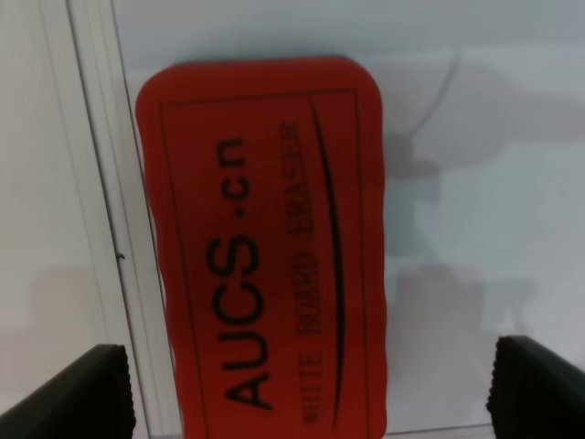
From the lens, point column 265, row 247 is about 5.4 inches away.
Point column 248, row 303 and point column 458, row 75 sit about 3.2 inches from each other.
Point column 160, row 141 appears at a camera distance of 5.1 inches.
